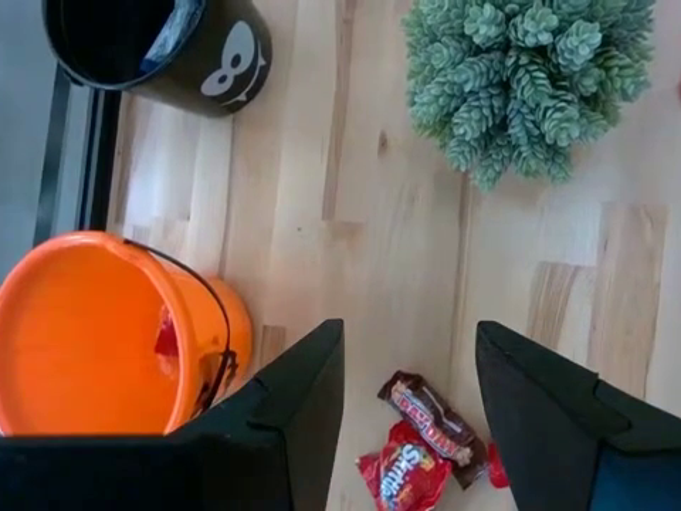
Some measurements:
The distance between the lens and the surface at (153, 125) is 46.1 cm.
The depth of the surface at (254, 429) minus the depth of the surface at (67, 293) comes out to -29.7 cm.
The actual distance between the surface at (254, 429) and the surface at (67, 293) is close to 35.4 cm.
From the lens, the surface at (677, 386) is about 30.6 cm away.
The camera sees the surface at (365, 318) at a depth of 38.3 cm.
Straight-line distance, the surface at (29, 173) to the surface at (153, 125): 153.7 cm.
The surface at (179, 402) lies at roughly 28.0 cm from the camera.
